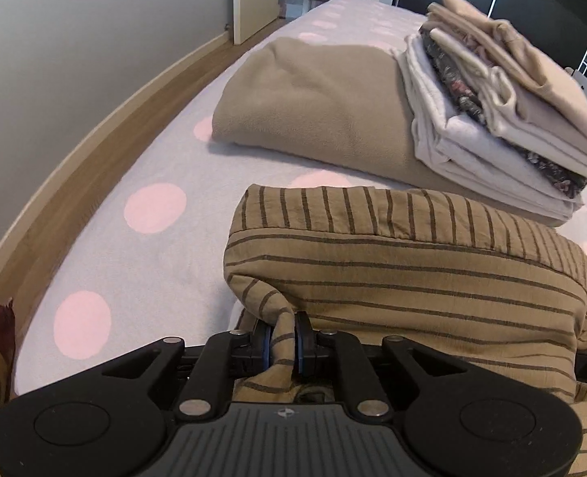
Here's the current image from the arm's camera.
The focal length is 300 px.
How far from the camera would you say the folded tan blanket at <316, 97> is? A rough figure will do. 26 cm
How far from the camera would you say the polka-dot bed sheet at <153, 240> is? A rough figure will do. 25 cm
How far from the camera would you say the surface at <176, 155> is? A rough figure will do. 31 cm
